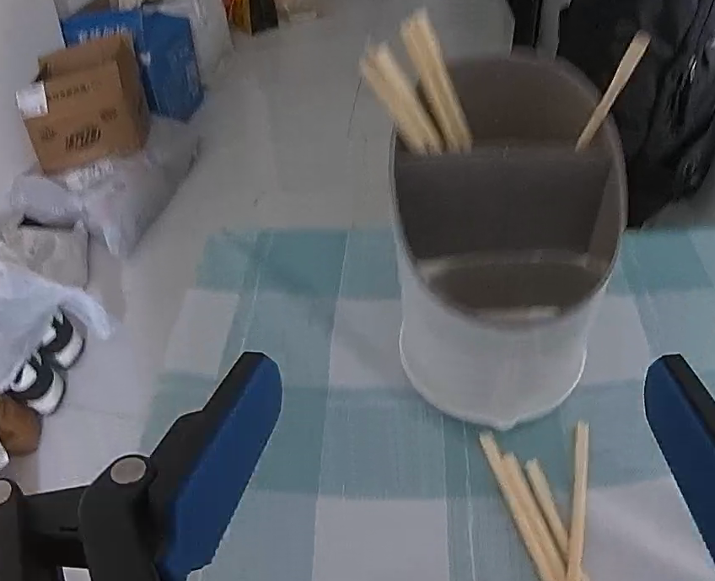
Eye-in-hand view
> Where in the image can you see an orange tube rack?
can't see any orange tube rack
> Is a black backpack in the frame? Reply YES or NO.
YES
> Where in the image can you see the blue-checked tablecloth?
(327, 496)
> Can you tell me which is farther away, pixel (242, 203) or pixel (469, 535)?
pixel (242, 203)
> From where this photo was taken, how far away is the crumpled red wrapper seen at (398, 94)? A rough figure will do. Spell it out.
crumpled red wrapper not found
